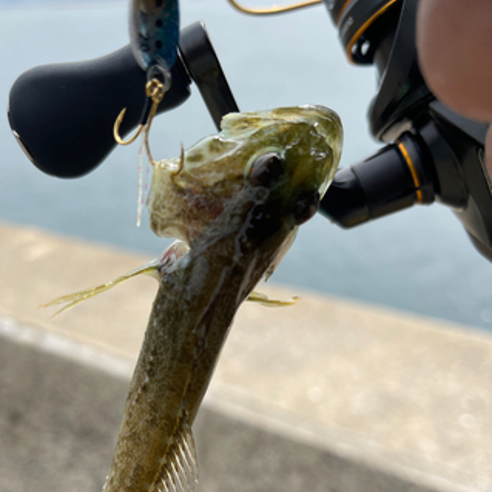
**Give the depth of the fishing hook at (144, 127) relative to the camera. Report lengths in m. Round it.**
Approximately 0.18 metres

